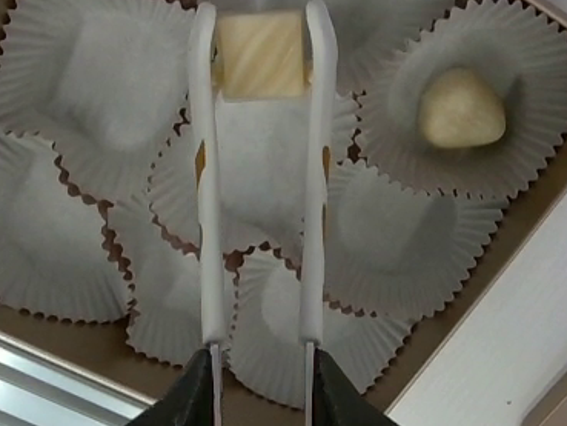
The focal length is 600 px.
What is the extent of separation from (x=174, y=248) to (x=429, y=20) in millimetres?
120

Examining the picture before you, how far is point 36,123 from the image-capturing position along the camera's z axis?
0.227 metres

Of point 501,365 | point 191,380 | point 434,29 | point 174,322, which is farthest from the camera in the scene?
point 501,365

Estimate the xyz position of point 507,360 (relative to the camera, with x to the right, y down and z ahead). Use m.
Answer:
(0.108, 0.071, 0.285)

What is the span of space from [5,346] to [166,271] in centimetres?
10.1

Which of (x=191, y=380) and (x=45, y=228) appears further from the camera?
(x=45, y=228)

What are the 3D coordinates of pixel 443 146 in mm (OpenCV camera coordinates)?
(59, -24, 229)

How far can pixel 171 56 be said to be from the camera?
23.2 centimetres

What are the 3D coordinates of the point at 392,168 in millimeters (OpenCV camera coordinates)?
(39, -16, 221)

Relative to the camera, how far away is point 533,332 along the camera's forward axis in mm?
279

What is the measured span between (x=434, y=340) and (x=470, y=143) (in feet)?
0.244

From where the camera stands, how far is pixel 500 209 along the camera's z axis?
224mm

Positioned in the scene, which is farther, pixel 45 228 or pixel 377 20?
pixel 45 228

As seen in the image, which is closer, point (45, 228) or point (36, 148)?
point (36, 148)

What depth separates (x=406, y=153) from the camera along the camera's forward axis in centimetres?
22.7

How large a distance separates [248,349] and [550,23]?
16.5 cm

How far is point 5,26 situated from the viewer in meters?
0.200

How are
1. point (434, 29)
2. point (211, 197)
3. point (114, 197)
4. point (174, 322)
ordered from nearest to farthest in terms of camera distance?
point (211, 197) → point (434, 29) → point (114, 197) → point (174, 322)

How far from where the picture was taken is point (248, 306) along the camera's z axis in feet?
0.796

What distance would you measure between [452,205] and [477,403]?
0.369ft

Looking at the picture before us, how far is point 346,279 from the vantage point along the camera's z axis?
240 millimetres

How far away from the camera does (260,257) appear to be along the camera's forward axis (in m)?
0.236
